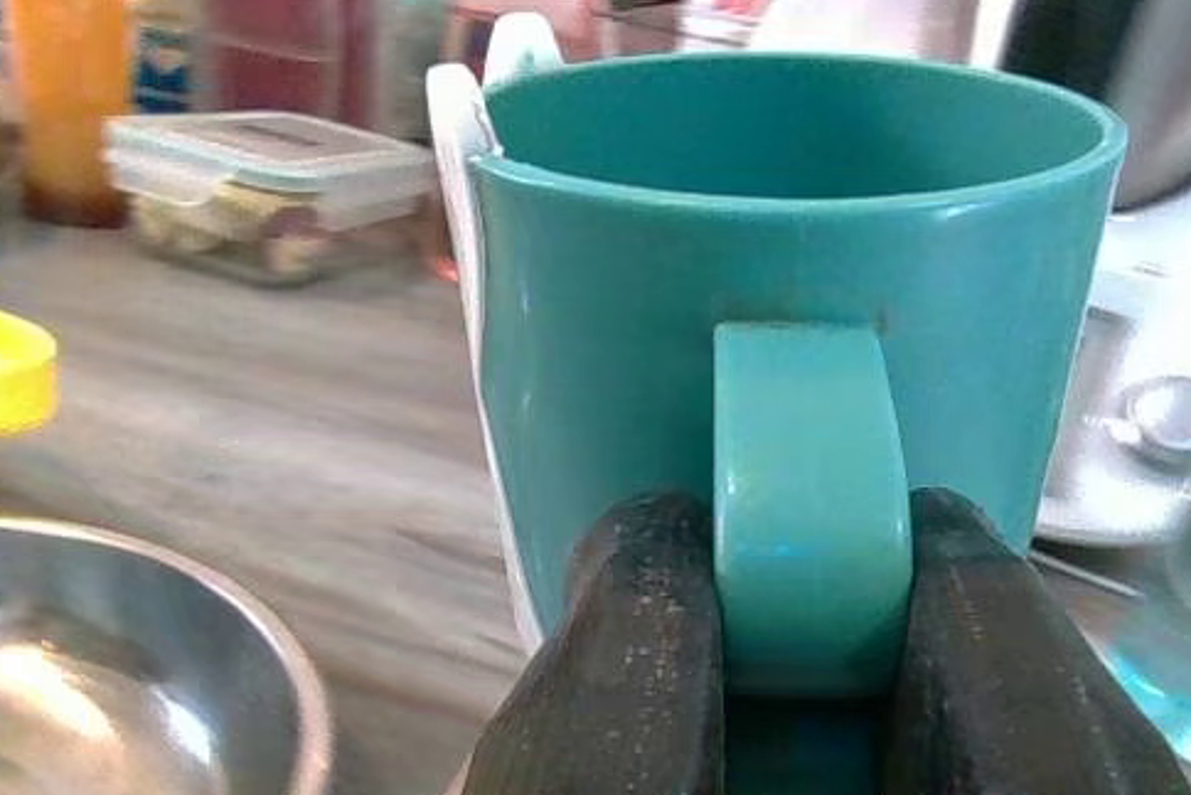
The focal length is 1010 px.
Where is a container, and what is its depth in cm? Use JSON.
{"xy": [276, 198], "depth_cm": 48.0}
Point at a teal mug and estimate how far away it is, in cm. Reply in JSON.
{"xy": [773, 284], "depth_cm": 8.8}
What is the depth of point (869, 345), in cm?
8.8
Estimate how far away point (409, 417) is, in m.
0.404
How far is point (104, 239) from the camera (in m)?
0.513
